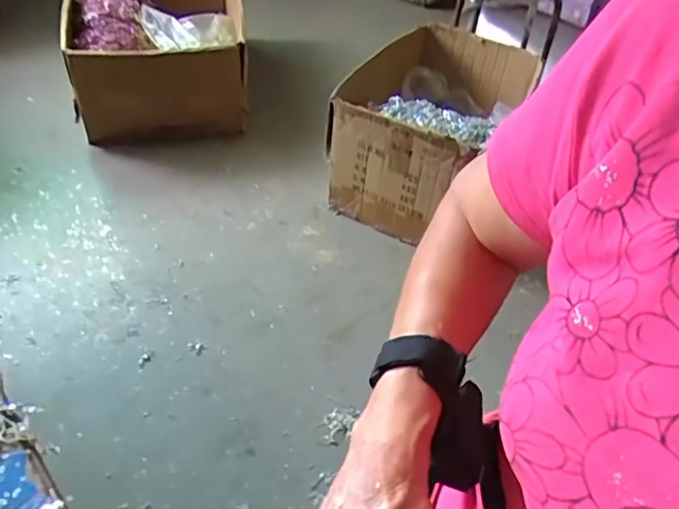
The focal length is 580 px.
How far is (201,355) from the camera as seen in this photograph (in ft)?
4.046

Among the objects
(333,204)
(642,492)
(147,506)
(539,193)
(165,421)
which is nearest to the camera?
(642,492)

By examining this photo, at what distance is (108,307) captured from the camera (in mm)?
1338

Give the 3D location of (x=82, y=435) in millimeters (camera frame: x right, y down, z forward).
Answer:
(-483, 340, 1093)

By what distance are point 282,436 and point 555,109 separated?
37.61 inches

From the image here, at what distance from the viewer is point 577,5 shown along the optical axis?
236.2 cm

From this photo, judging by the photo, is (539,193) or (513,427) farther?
(539,193)

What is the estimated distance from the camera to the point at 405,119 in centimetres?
136.4

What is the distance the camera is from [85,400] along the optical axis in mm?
1146

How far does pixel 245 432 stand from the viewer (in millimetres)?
1120

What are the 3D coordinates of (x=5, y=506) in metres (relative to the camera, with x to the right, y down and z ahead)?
(-0.177, 0.133, 0.307)

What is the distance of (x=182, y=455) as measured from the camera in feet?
3.529

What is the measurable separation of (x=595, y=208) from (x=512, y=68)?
1.488 meters

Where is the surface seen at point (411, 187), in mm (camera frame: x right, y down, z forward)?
(170, -158, 1376)

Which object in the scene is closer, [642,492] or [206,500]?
[642,492]

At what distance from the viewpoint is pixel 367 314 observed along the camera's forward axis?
1.326 metres

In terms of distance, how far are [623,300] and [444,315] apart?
0.157m

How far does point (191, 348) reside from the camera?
1.254m

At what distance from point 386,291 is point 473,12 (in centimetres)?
93.9

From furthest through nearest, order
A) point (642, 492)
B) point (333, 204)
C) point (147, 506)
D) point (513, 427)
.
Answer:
point (333, 204), point (147, 506), point (513, 427), point (642, 492)

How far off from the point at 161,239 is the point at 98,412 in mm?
476

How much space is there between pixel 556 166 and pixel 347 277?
1136mm

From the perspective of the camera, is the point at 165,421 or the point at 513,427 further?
the point at 165,421
